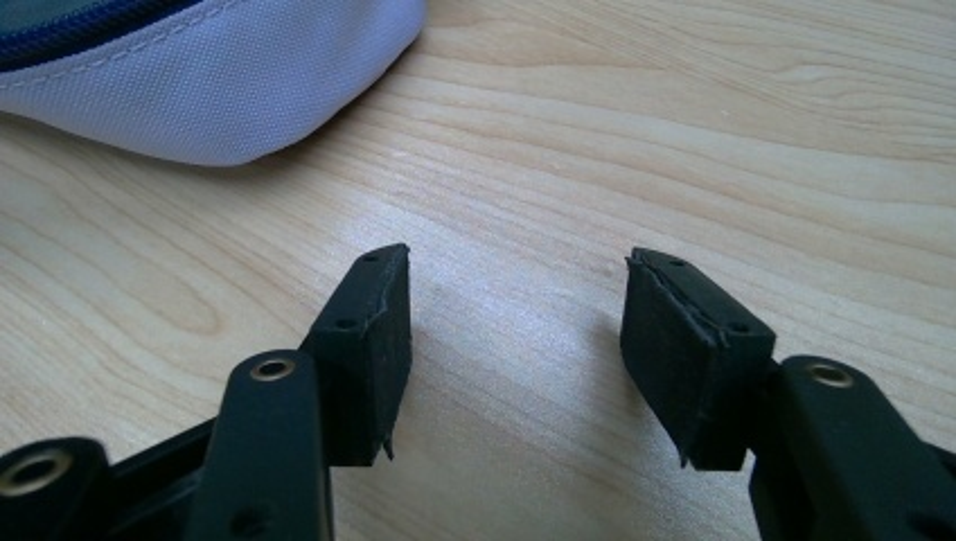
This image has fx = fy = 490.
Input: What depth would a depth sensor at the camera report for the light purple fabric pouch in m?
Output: 0.100 m.
